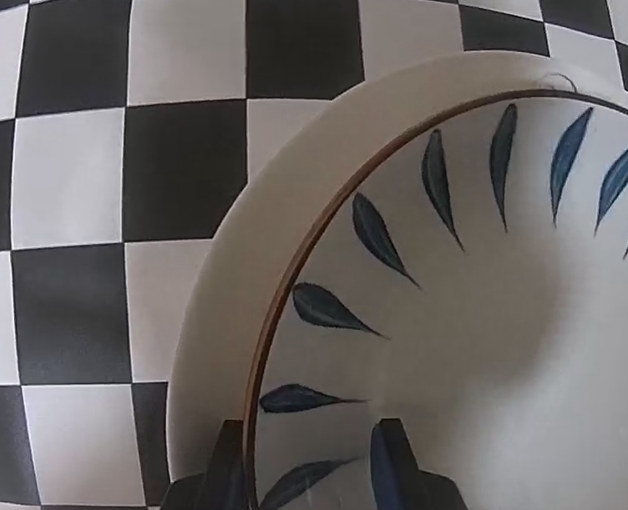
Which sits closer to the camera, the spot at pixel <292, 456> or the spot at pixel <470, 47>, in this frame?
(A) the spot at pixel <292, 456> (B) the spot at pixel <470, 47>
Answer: (A) the spot at pixel <292, 456>
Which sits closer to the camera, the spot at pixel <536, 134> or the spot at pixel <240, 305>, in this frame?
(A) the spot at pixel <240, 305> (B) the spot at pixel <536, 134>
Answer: (A) the spot at pixel <240, 305>
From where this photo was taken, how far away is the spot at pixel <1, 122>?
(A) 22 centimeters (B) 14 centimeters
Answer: (B) 14 centimeters
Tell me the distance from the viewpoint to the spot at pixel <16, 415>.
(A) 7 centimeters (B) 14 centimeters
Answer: (B) 14 centimeters
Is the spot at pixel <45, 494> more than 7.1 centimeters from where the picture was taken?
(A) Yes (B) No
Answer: (A) Yes
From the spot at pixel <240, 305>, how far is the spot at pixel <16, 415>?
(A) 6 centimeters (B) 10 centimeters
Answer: (B) 10 centimeters
